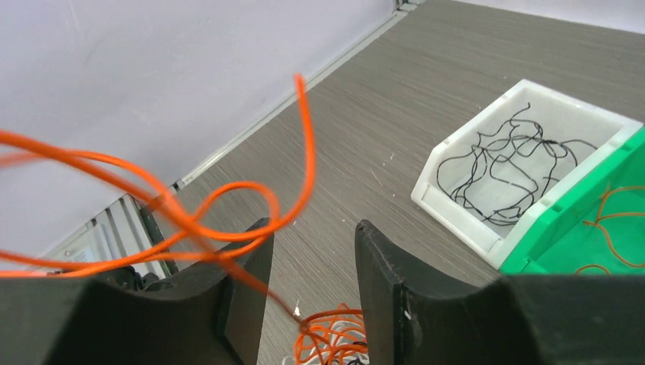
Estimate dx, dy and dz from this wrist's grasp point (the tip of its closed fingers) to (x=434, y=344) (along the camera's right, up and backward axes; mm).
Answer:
(22, -8, 95)

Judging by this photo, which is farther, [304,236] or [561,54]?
[561,54]

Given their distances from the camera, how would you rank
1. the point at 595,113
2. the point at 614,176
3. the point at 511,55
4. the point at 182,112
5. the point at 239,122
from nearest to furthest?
the point at 614,176, the point at 595,113, the point at 511,55, the point at 182,112, the point at 239,122

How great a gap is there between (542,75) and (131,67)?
62.0cm

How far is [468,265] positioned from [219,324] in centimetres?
33.8

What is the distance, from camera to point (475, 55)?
540 millimetres

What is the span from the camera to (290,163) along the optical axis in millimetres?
528

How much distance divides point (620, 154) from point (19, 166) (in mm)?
745

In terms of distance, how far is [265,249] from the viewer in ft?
0.41

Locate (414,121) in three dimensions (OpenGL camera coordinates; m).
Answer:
(0.145, 0.099, -0.496)

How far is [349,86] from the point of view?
59.6 centimetres

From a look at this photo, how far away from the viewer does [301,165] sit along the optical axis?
0.52 metres

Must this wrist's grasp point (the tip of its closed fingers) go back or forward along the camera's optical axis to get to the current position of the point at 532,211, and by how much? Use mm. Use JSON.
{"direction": "forward", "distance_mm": 134}

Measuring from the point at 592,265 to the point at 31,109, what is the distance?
0.71m

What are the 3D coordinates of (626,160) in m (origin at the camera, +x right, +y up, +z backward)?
(0.274, 0.023, -0.290)

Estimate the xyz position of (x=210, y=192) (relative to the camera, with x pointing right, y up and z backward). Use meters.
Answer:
(-0.180, -0.010, -0.545)

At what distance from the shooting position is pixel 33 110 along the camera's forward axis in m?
0.47

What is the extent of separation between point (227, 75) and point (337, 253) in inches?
16.04

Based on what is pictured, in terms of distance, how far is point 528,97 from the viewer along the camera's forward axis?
368 millimetres

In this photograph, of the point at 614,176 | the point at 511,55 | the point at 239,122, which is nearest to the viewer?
the point at 614,176

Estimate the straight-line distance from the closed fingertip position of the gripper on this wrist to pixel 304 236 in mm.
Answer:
292

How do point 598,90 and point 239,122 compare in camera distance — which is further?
point 239,122

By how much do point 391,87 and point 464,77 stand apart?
4.52 inches

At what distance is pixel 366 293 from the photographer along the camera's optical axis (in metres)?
0.11

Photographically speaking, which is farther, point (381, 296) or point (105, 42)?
point (105, 42)

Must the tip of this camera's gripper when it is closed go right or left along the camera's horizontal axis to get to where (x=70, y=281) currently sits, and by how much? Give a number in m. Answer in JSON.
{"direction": "left", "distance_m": 0.023}

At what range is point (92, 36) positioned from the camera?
464mm
